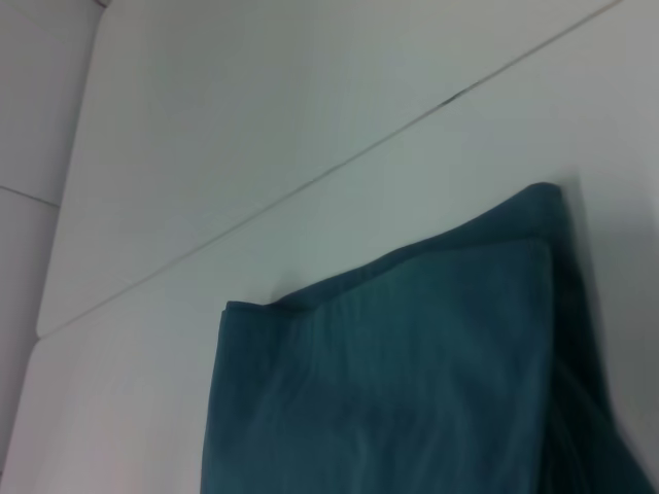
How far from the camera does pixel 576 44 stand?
0.324 metres

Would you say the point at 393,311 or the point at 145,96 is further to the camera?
the point at 145,96

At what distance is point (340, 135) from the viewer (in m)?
0.453

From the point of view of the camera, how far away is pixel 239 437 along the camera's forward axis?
0.374 metres

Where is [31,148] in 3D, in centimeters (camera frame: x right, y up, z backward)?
(-44.3, 14.7, -91.8)

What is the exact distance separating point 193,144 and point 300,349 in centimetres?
33.0

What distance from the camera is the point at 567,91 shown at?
31.9 cm

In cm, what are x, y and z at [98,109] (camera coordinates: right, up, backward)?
(-34.8, 20.5, -92.2)

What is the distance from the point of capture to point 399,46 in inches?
17.08

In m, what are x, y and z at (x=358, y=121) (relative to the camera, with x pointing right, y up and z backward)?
(0.016, 0.090, -0.441)

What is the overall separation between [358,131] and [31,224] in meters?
0.638

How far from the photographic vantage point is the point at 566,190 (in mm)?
301

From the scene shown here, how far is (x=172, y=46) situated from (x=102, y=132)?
0.181 meters

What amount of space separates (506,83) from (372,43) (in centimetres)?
14.1

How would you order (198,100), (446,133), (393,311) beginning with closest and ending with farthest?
(393,311) → (446,133) → (198,100)

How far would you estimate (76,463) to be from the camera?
2.001ft

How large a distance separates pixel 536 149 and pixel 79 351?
55.8cm

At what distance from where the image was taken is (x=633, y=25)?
30.3 centimetres

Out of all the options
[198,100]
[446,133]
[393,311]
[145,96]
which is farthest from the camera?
[145,96]

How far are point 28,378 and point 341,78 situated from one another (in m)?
0.584

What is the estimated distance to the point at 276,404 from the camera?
1.228 ft

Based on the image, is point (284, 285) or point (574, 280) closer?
point (574, 280)
